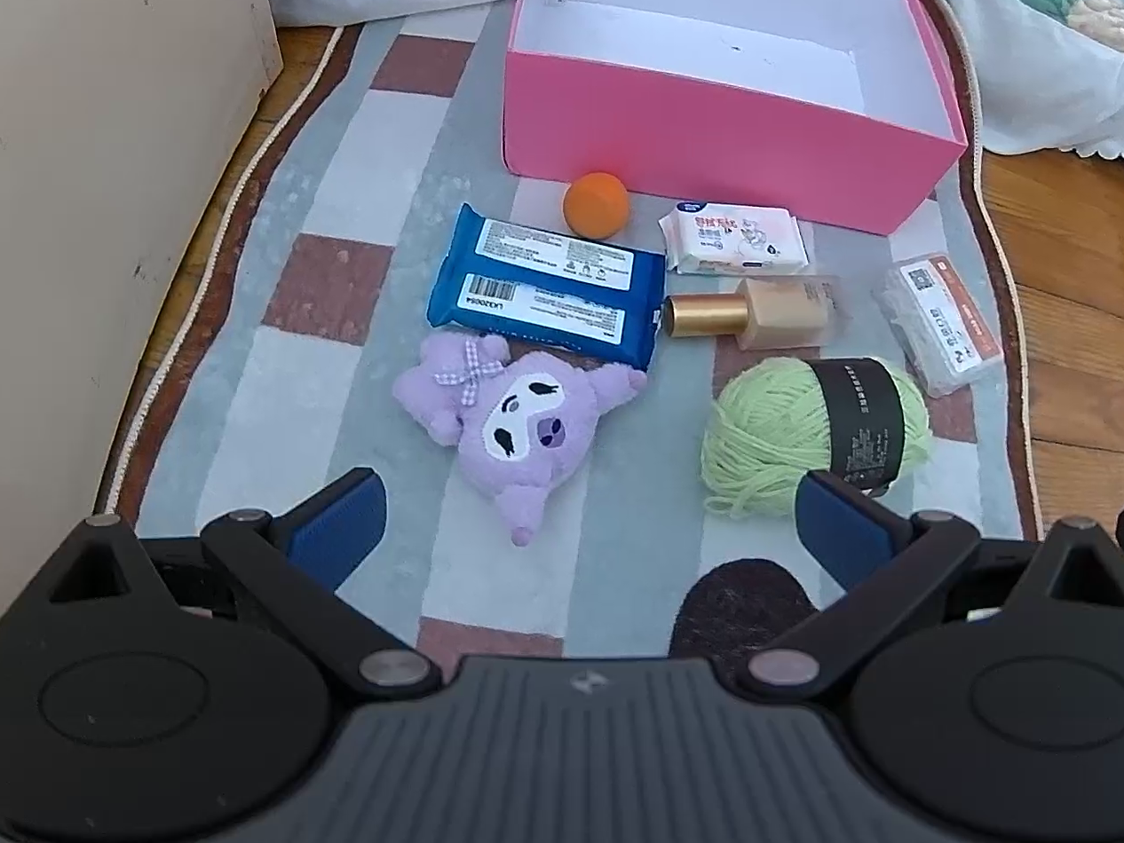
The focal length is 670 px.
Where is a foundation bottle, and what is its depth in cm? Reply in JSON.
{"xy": [750, 311], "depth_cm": 36.2}
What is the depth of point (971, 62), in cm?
44.6
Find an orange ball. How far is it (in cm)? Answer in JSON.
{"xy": [597, 202], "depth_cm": 38.2}
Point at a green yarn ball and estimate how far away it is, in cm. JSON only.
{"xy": [823, 436], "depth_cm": 26.2}
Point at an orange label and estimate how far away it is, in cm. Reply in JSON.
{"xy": [940, 325], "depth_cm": 37.3}
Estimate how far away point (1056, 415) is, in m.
0.393
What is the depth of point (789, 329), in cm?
36.1
